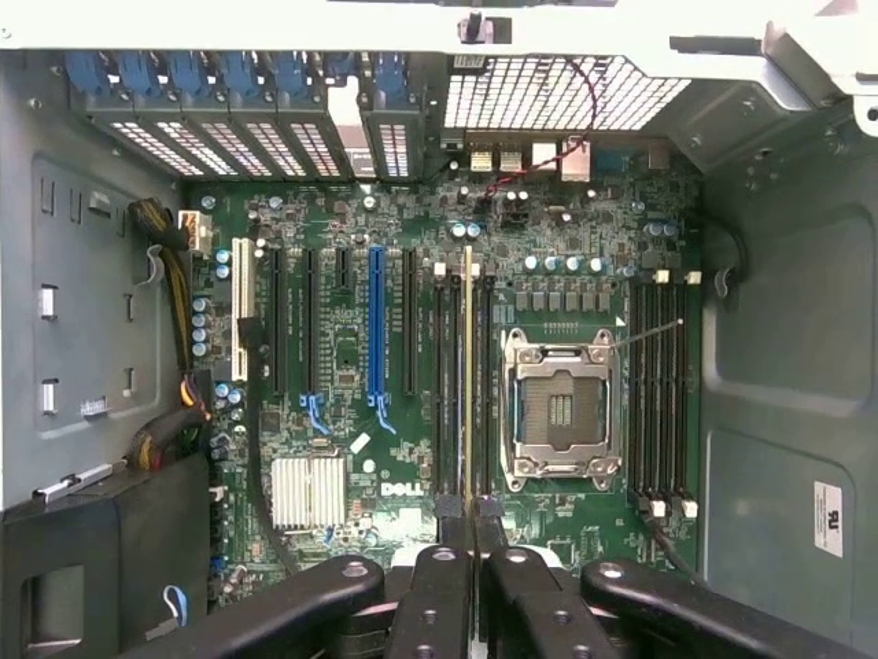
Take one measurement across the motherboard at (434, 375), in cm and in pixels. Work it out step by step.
Actual size: about 30.5 cm
Edges: (215, 393), (699, 355)
Apparent size = sqrt((699 - 215)^2 + (393 - 355)^2) = 485 px
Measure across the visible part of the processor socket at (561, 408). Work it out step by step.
Actual size: about 8.3 cm
Edges: (561, 345), (561, 477)
Apparent size = 477 - 345 = 132 px
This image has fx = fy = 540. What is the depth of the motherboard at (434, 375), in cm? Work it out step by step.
Distance from the camera = focal length * actual size / apparent size = 540 * 30.5 / 485 = 34.0 cm
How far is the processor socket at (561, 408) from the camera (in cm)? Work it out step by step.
Distance from the camera = focal length * actual size / apparent size = 540 * 8.3 / 132 = 34.0 cm
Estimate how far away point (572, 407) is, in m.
0.340
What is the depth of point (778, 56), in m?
0.206
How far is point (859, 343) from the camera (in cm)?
22.2
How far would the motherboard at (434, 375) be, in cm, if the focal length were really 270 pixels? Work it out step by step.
Distance from the camera = focal length * actual size / apparent size = 270 * 30.5 / 485 = 17.0 cm
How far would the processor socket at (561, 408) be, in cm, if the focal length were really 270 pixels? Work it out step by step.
Distance from the camera = focal length * actual size / apparent size = 270 * 8.3 / 132 = 17.0 cm
